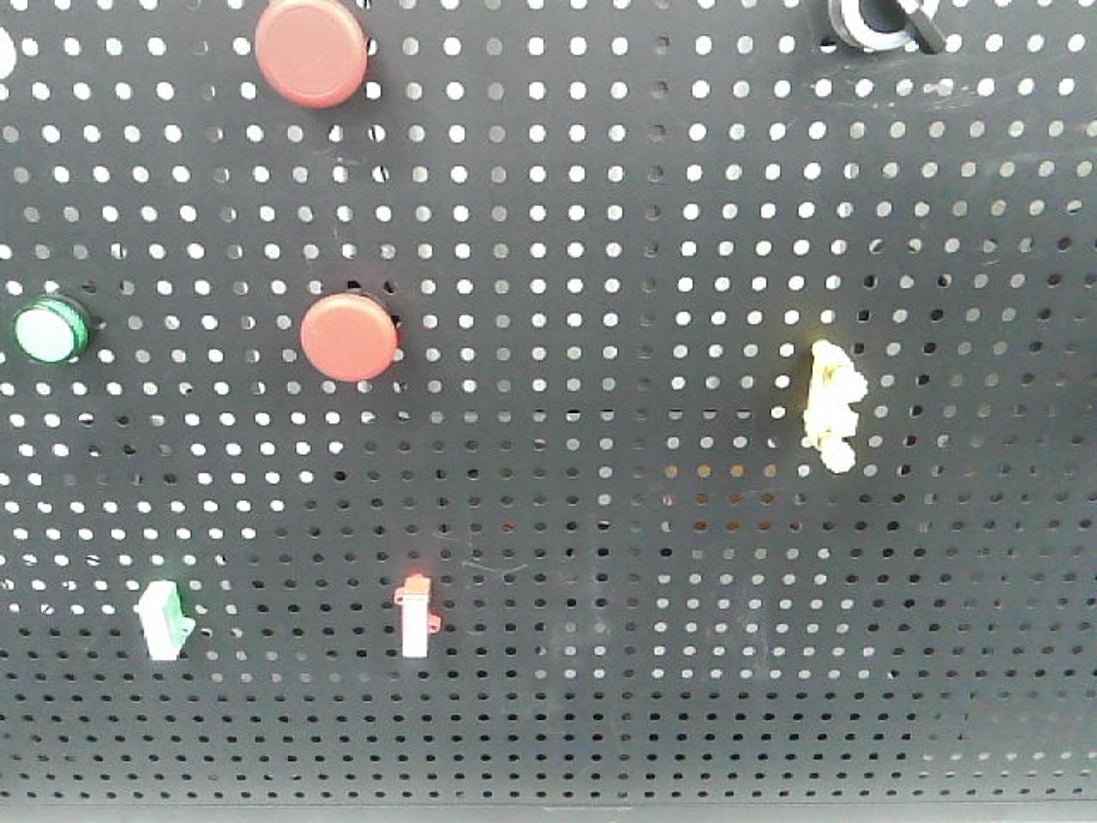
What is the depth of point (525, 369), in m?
0.38
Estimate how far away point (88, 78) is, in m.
0.32
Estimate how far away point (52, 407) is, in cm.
38.3
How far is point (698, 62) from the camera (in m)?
0.32
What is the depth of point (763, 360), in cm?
37.9
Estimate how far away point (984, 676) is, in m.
0.46
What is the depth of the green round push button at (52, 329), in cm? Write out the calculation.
True span ≈ 2.9 cm
Edge pixels: (16, 329), (89, 329)
Span in pixels = 89 - 16 = 73 px
Focal length ≈ 840 px
Distance from the camera = focal length · true span / span in pixels = 840 · 2.9 / 73 = 33.4 cm
